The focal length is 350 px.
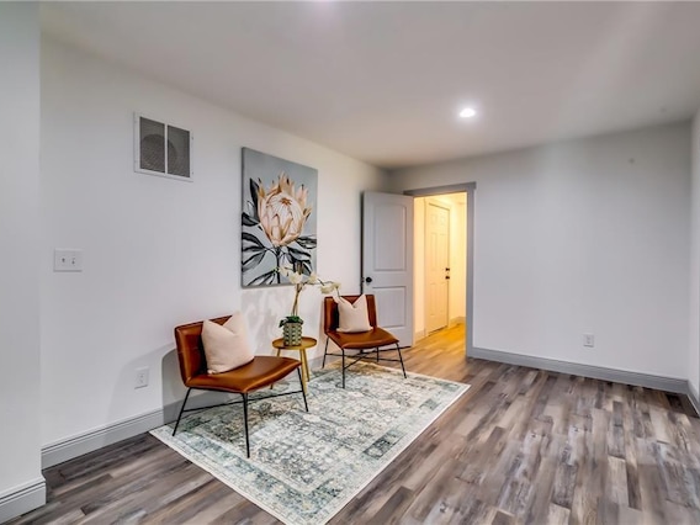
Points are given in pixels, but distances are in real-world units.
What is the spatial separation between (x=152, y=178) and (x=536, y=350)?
12.8ft

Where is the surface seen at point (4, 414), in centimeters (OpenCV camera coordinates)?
(-153, 67, 161)

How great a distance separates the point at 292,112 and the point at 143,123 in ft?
3.62

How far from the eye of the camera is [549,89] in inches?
96.4

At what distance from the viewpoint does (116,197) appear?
228cm

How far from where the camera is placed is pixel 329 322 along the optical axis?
3.64 metres

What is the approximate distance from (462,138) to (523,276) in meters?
1.63

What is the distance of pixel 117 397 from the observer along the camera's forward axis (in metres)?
2.28

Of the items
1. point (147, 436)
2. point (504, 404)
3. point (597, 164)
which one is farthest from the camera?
point (597, 164)

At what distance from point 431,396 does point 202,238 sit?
7.43ft

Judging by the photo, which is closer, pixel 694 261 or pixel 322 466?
pixel 322 466

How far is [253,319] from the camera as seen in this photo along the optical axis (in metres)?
3.12

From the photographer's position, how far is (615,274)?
329 cm

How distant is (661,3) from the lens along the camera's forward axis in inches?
62.9

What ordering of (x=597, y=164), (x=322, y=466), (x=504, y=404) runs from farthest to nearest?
(x=597, y=164) > (x=504, y=404) > (x=322, y=466)

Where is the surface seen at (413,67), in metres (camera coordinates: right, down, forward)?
(0.40, -1.23, 2.20)

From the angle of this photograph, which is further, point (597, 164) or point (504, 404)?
point (597, 164)

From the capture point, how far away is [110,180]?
7.37 ft

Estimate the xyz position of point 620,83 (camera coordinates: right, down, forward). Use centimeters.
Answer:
(185, -123, 235)

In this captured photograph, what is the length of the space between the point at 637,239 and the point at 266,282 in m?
3.45

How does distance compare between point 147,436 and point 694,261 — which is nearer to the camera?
point 147,436

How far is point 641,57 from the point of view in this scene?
2032mm

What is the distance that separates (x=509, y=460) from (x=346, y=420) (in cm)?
107
